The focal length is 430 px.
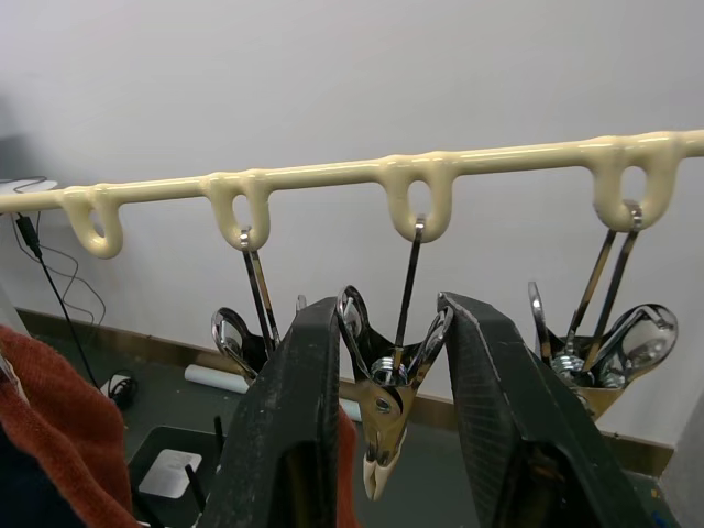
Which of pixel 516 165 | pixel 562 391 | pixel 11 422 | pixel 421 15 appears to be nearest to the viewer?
pixel 562 391

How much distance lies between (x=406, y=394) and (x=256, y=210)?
71 mm

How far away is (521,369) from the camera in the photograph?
0.07 meters

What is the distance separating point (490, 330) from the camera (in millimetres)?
79

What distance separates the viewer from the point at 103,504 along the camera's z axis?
0.15 metres

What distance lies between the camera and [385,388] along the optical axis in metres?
0.11

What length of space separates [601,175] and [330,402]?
82mm

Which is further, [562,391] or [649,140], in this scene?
[649,140]

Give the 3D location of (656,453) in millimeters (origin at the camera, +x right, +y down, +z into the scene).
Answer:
(642, 407, 887)

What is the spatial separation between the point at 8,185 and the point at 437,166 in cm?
112.1

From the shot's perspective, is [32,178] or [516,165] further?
[32,178]

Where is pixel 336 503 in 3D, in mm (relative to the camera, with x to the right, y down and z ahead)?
(-2, 38, 67)

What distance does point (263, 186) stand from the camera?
130 mm

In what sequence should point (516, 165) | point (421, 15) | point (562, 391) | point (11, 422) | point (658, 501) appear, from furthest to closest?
point (658, 501) → point (421, 15) → point (11, 422) → point (516, 165) → point (562, 391)

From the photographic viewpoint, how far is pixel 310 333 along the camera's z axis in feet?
0.26

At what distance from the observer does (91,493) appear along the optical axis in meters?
0.14

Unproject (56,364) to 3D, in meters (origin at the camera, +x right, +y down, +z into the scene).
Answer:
(-0.122, 0.043, 0.176)

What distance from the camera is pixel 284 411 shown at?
0.06m

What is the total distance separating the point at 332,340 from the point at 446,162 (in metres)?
0.05

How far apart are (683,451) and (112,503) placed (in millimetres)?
1060

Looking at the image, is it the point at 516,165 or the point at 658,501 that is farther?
the point at 658,501

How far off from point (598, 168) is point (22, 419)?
0.18 m

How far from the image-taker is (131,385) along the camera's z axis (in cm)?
109.0
